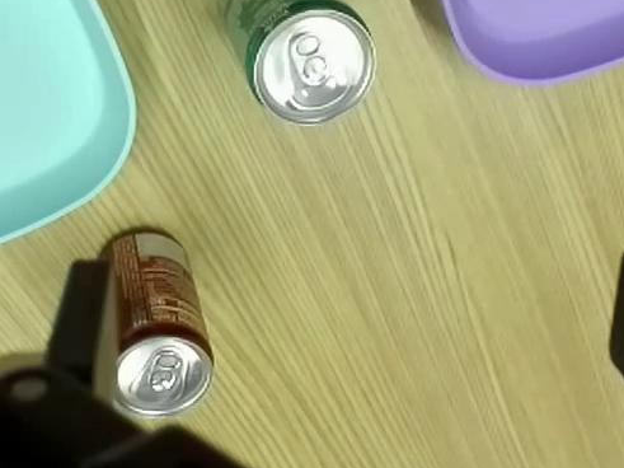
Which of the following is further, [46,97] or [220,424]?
[220,424]

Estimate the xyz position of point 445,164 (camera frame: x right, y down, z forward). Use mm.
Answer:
(78, -42, 568)

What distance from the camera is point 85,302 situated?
0.452 feet

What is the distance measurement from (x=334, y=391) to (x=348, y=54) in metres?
0.30

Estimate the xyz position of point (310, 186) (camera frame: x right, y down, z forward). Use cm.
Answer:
(-0.2, -2.8, 55.3)

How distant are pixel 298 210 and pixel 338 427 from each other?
0.607 ft

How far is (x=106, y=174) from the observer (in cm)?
48.4

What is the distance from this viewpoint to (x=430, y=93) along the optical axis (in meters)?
0.54

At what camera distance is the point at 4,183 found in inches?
19.64

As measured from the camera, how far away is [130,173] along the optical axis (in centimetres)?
51.8

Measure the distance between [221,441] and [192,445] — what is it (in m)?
0.56

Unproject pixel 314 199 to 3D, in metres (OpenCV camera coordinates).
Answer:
(0.000, -0.021, 0.558)

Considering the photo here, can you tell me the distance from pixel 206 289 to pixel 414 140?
0.507 feet

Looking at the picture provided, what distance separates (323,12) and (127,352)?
0.622ft

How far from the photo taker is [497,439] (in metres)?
0.71

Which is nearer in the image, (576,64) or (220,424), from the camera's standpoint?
(576,64)

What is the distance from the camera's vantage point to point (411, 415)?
26.59 inches

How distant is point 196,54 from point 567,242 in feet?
0.91

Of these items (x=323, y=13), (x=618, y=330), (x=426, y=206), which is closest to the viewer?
(x=618, y=330)

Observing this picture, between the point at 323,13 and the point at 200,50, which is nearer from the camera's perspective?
the point at 323,13

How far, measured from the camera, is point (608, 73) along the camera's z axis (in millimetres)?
562

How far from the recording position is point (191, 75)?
49.6cm

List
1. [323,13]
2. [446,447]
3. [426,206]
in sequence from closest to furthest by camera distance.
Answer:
[323,13], [426,206], [446,447]
